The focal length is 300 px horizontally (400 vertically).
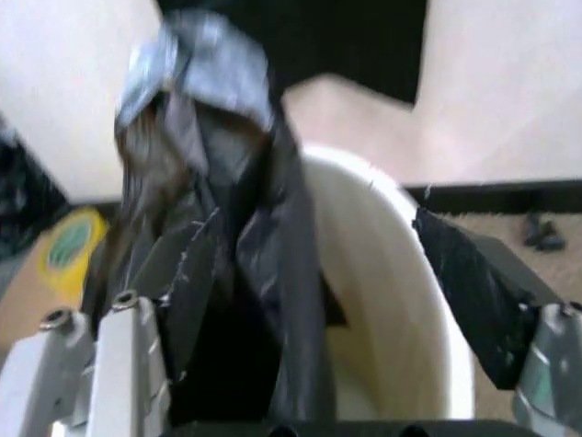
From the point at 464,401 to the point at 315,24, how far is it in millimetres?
322

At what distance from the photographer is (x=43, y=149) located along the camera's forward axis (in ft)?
2.011

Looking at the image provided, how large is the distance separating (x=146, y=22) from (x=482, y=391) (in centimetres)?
58.6

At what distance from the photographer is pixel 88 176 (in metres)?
0.640

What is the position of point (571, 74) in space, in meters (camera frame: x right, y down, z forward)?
(0.342, -0.132, 0.366)

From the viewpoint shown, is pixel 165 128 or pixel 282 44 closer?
pixel 165 128

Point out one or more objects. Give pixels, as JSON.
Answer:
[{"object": "garbage bag", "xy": [217, 275]}, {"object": "trash bin", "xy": [392, 303]}]

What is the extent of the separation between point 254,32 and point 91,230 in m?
0.430

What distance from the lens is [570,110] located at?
0.392 m

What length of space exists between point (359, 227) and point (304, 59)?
21.6 centimetres

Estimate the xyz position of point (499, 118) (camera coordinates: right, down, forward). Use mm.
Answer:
(287, -104, 412)

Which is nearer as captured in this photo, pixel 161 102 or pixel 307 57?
pixel 161 102

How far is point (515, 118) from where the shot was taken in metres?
0.409

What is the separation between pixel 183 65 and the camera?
0.231 meters

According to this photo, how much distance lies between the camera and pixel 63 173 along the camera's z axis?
2.131ft

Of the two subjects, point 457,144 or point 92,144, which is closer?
point 457,144

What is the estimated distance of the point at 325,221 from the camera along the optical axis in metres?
0.277

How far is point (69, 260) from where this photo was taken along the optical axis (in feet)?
1.767
